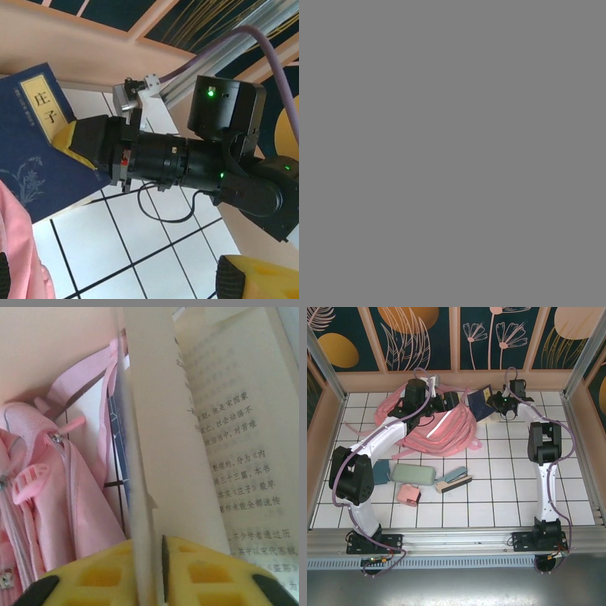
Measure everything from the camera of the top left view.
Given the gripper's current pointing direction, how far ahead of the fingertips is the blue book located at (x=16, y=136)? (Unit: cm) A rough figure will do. I'd say 28 cm.
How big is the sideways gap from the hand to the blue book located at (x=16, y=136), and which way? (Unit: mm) Something like 113 mm to the left.
